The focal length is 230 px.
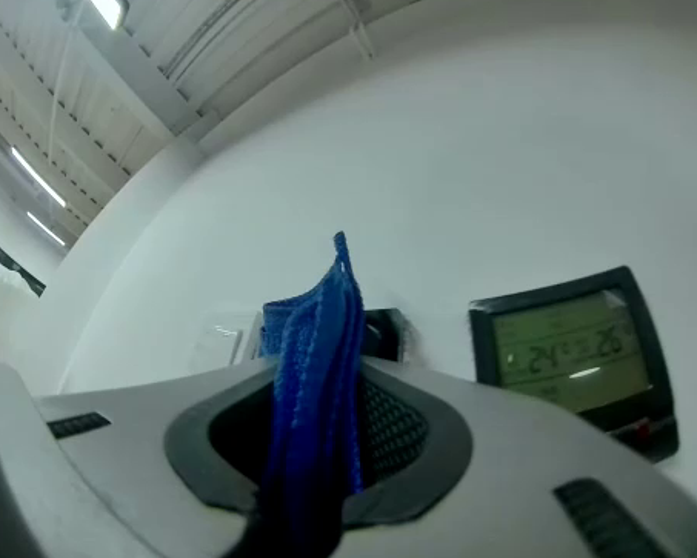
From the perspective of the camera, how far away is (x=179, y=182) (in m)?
1.13

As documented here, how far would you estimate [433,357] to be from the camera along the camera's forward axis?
0.11 metres

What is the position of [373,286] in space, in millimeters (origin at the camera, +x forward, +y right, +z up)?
(154, 16, -5)

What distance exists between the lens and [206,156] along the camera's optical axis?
124.7cm

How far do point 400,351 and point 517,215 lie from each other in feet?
0.35

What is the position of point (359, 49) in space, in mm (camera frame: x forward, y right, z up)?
(642, 55, 880)

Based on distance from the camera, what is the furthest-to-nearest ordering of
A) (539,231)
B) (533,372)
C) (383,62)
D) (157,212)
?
(157,212) > (383,62) > (539,231) > (533,372)

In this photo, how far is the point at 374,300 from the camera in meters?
0.15

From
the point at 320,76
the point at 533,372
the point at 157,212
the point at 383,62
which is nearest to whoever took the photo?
the point at 533,372

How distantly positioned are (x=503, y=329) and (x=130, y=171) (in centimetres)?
344.7

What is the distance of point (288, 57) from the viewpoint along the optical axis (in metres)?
1.04

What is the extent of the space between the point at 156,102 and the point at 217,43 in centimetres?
62.3

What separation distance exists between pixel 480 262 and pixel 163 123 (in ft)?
6.70

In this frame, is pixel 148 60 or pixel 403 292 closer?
pixel 403 292

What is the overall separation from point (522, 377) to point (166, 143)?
2114 mm

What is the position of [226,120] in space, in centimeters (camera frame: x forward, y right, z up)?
(107.2, -72.3, 92.4)

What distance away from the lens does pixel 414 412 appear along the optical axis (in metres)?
0.07

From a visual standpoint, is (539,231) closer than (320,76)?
Yes

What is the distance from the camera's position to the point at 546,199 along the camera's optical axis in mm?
117

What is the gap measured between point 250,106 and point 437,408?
1452 millimetres

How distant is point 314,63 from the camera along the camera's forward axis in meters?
0.78

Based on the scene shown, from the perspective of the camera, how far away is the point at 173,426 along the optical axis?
50 millimetres
